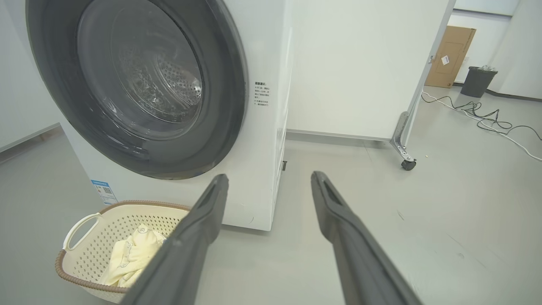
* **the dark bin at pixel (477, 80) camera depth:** 2.205 m
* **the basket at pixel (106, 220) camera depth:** 0.550 m
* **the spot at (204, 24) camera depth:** 0.340 m
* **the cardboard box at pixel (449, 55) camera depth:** 2.405 m
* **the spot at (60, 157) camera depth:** 0.988 m
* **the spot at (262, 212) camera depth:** 0.602 m
